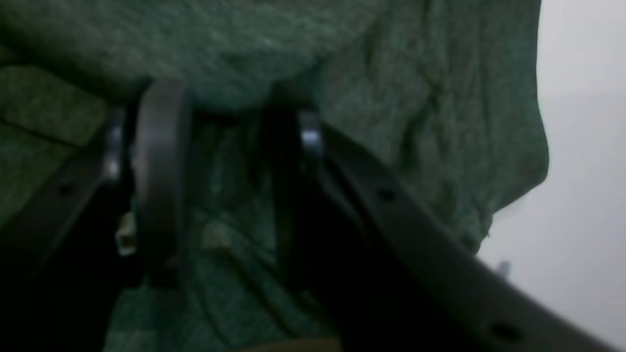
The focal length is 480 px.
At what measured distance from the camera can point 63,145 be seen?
0.402 feet

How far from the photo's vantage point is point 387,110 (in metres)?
0.154

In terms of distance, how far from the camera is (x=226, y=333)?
0.148 metres

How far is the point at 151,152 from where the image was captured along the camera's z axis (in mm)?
84

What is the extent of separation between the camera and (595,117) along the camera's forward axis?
16.5 centimetres

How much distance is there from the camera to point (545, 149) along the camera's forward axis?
164mm

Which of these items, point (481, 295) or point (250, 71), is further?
point (250, 71)

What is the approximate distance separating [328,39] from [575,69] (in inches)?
3.23

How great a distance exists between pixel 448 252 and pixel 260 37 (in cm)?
6.7

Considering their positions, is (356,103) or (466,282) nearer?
(466,282)

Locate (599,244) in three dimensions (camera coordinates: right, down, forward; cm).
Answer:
(9.5, 2.3, 18.5)

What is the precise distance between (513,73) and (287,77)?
0.072 m

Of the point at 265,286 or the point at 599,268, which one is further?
the point at 599,268

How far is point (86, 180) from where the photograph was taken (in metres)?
0.079

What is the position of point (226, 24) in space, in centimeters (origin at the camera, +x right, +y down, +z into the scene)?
(-2.1, -3.6, 11.1)

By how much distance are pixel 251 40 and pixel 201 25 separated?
0.013m

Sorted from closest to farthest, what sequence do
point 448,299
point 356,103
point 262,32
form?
1. point 448,299
2. point 262,32
3. point 356,103

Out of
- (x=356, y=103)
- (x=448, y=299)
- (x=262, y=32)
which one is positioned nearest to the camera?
(x=448, y=299)

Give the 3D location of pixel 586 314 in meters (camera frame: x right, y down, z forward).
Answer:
(0.097, 0.050, 0.198)

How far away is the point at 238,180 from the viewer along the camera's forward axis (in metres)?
0.136

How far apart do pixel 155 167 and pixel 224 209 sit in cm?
5.6

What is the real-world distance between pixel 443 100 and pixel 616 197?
7.0 cm

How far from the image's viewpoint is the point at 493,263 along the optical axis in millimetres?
183
